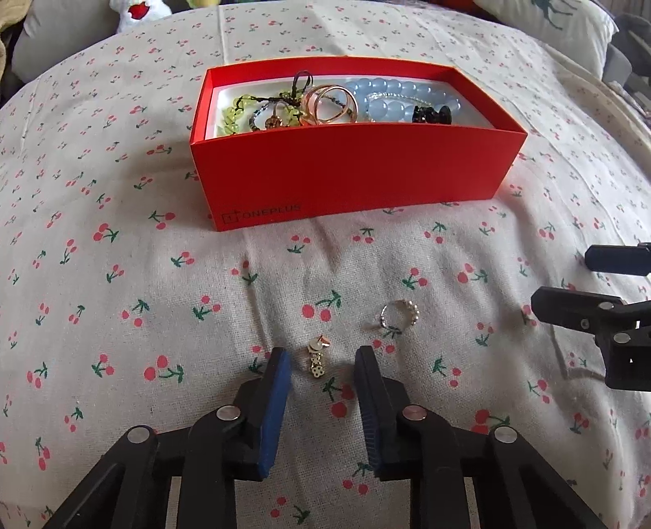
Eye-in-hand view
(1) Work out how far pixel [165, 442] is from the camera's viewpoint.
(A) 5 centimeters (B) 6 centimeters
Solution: B
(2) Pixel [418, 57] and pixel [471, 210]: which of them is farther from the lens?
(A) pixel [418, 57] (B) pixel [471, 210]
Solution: A
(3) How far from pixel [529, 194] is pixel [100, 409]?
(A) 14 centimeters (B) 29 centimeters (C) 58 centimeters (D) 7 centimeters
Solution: B
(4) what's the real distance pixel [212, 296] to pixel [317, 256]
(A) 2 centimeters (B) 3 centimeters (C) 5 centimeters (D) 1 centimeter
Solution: C
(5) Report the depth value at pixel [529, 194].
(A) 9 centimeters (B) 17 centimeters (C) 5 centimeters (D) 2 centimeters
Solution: B
